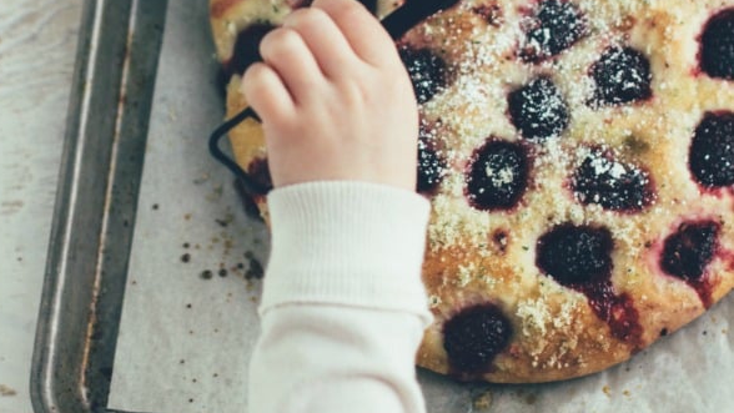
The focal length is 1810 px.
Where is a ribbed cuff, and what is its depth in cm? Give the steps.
Position in the image: (347, 246)
Edges: (272, 241), (423, 251)
Size in pixels = sqrt((423 - 272)^2 + (251 - 241)^2) = 151 px
Actual size: about 4.4 cm
Distance = focal length * actual size / size in pixels = 1810 * 4.4 / 151 = 52.7 cm
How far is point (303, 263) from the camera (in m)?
0.53
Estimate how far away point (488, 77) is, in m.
0.63
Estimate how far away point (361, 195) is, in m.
0.53
